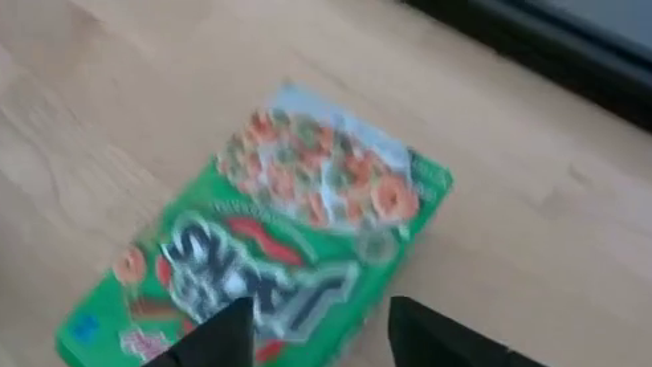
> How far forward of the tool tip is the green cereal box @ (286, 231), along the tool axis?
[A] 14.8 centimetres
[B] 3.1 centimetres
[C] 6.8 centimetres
B
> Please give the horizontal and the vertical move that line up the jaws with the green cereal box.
Left by 0.8 centimetres / up by 1.1 centimetres.
